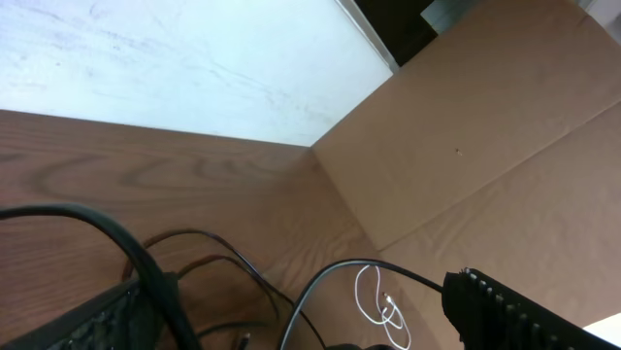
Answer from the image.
Relative to the camera, the surface at <316, 133> is deeper than the surface at <161, 296> by 36.4 inches.
From the lens, the surface at <19, 142> is about 13.9 inches away.
Of the surface at <433, 234> and the surface at <79, 35>, the camera is farther from the surface at <433, 234>.
The camera sees the surface at <548, 222> at a depth of 31.0 inches.
The range from the camera to the surface at <179, 257> is 16.7 inches.
